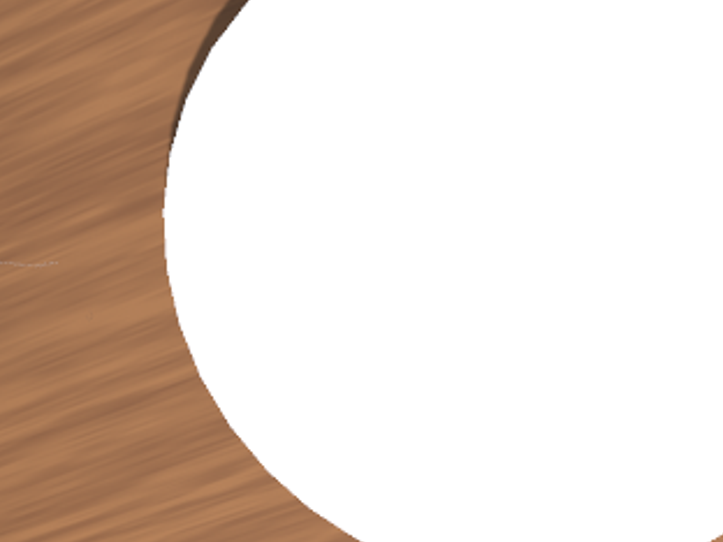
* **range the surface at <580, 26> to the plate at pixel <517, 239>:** 6.1 cm.
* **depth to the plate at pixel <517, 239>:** 37.2 cm.
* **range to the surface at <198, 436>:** 42.5 cm.
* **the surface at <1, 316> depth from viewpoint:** 43.2 cm.
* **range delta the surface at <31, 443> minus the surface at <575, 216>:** 7.8 cm.
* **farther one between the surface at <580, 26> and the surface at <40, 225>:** The surface at <40, 225>.
